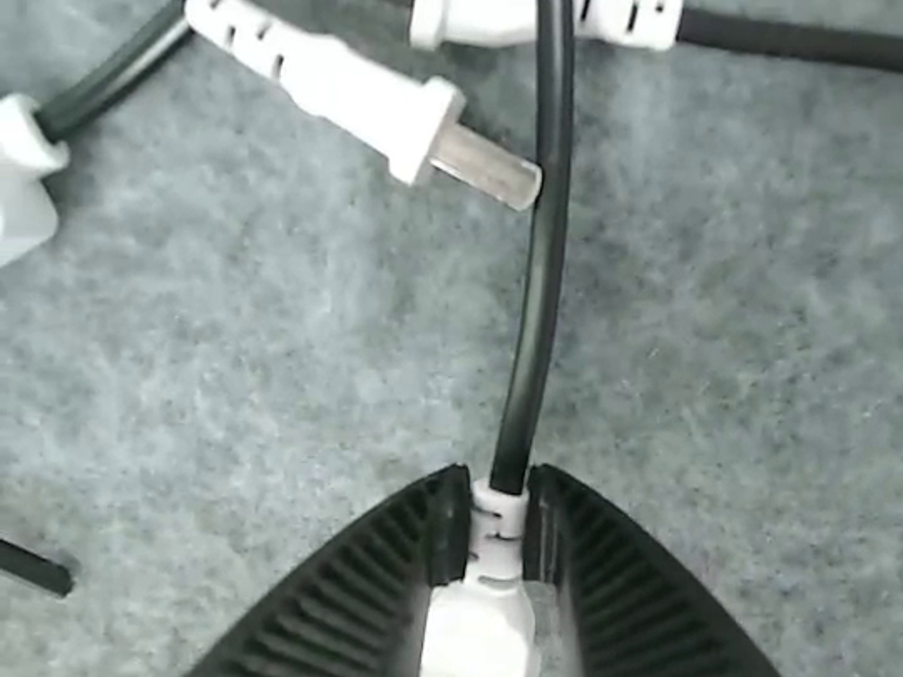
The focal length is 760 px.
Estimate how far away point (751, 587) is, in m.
0.146
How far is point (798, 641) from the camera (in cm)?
14.9
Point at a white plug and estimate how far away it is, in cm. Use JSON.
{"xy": [403, 117], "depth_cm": 10.9}
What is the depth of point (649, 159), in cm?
12.7
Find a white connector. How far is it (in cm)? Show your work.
Pixel: (30, 159)
Opposite edges: (34, 102), (34, 246)
Size in pixels = 246 − 102 = 144 px
Real size ≈ 2.4 cm
Depth = focal length × real size / size in pixels = 760 × 2.4 / 144 = 12.7 cm
